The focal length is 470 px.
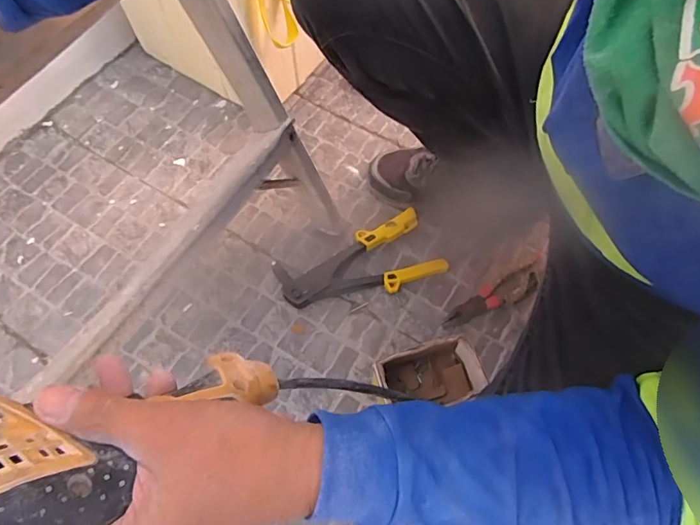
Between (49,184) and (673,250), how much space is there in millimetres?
894

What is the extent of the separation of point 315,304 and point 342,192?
210mm

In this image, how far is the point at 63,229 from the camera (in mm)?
783

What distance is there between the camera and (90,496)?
19.1 cm

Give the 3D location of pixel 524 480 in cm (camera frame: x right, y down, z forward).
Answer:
(8.8, 11.0, 23.5)

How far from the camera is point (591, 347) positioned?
1.253 ft

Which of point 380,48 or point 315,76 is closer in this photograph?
point 380,48

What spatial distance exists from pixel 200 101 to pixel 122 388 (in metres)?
0.757

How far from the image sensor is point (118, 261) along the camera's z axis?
76.3 centimetres

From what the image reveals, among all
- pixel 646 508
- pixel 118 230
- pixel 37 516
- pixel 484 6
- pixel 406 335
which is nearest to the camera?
pixel 37 516

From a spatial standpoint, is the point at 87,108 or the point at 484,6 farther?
the point at 87,108

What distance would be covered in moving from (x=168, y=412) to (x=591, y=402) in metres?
0.225

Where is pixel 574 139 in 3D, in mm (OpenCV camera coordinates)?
(151, -82, 313)

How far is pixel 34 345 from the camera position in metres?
0.699

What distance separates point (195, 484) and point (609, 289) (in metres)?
0.366

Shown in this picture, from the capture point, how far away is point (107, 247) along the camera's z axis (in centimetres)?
77.2

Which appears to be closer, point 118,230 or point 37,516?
point 37,516

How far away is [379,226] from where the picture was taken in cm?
77.2

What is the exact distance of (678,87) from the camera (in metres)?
0.155

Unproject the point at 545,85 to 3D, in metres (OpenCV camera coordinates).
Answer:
(0.156, -0.141, 0.374)

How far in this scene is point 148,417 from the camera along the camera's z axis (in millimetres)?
202

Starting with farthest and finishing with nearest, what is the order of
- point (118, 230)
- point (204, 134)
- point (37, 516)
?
point (204, 134)
point (118, 230)
point (37, 516)

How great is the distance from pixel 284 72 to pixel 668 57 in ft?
2.526
